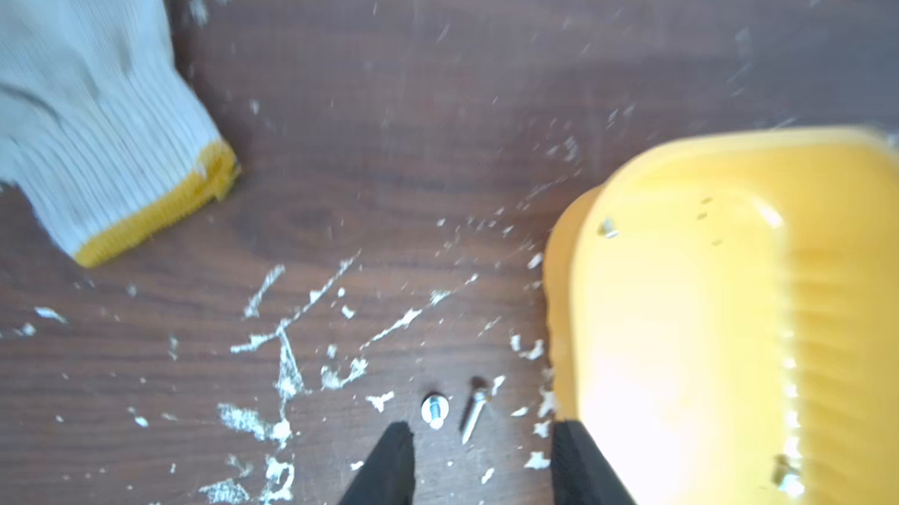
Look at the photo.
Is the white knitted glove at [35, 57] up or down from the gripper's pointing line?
Up
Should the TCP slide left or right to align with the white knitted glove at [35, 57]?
Left
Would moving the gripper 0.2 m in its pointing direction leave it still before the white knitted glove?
No
